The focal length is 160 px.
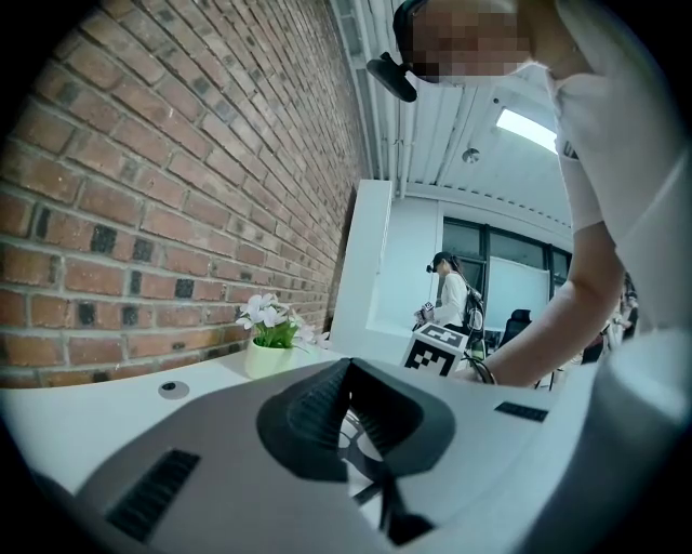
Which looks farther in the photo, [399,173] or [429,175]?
[429,175]

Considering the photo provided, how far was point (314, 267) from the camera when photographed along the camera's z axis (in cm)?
86.6

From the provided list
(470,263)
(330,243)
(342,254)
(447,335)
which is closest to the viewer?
(447,335)

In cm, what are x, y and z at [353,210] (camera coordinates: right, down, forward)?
(7.0, -60.7, 139.8)

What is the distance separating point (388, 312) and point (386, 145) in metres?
2.017

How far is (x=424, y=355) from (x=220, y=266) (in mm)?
453

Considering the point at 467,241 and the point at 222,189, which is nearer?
the point at 222,189

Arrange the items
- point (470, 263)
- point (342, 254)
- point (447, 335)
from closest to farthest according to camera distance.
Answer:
point (447, 335) → point (342, 254) → point (470, 263)

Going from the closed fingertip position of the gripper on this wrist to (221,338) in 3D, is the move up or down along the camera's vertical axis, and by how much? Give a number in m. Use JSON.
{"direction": "down", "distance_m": 0.109}

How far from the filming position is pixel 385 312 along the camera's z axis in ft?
7.090

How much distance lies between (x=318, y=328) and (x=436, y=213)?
2.447 metres

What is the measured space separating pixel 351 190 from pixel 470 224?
249.0cm

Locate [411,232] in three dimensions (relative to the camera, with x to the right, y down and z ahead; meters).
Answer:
(0.986, -0.687, 2.288)

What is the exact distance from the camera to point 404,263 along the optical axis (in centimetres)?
222.8

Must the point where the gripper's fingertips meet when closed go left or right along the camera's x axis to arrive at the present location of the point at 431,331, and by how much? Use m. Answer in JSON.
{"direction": "right", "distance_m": 0.107}

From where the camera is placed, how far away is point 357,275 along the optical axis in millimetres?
1128

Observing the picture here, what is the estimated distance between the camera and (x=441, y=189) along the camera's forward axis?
87.63 inches

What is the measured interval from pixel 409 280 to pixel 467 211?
1.610 m

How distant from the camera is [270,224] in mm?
495

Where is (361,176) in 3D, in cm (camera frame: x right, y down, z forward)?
(16.8, -103.8, 151.2)

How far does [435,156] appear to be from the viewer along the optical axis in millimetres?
1716

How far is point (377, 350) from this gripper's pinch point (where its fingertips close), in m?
1.060

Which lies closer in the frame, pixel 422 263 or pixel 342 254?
pixel 342 254

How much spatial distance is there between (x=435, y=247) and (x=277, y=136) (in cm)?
238.7

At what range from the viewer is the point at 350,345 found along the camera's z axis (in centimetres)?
108.3

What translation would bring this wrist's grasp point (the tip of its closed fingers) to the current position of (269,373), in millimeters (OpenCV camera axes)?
(-174, 158, 201)

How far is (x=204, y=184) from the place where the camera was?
256mm
